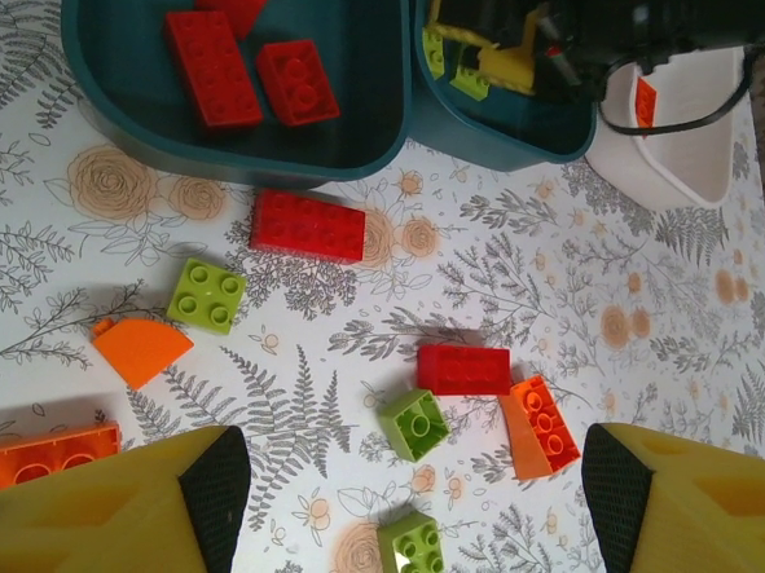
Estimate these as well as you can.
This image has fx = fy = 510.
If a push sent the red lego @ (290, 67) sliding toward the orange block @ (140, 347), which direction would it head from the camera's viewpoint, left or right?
left
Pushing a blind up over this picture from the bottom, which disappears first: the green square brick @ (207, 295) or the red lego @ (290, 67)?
the green square brick
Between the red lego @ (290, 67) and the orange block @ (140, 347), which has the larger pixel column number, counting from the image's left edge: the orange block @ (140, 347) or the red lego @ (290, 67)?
the red lego
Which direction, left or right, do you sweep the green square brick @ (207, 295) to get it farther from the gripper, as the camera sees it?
left
